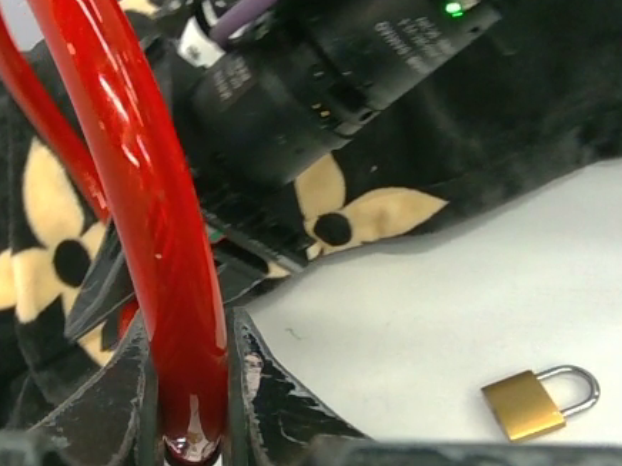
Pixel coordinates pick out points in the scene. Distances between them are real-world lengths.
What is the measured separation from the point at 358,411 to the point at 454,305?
0.100m

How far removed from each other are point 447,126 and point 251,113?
0.254 m

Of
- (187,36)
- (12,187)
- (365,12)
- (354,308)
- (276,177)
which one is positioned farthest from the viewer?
(354,308)

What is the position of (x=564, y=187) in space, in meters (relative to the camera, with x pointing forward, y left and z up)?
(0.486, -0.180, 0.033)

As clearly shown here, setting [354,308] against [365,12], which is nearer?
[365,12]

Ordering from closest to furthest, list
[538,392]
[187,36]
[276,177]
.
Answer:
1. [276,177]
2. [187,36]
3. [538,392]

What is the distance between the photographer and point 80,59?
0.305ft

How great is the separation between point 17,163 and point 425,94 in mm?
292

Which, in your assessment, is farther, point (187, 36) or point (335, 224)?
point (335, 224)

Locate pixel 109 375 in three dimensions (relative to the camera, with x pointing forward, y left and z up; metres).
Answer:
(0.096, 0.033, -0.023)

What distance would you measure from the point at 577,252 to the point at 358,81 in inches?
11.20

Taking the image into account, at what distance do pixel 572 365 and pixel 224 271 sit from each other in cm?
24.3

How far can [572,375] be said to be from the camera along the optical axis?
1.273ft

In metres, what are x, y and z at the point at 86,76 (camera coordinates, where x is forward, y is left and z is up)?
(0.093, 0.036, 0.025)

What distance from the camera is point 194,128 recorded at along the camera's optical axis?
0.230 m

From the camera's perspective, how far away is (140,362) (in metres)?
0.103

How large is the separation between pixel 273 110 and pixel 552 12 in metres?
0.280

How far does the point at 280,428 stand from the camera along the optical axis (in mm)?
79

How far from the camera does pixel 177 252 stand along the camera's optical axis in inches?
3.96

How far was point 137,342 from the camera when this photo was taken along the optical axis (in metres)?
0.112

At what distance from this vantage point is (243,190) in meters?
0.235

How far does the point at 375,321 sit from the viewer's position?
45.8 centimetres

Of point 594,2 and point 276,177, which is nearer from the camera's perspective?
point 276,177
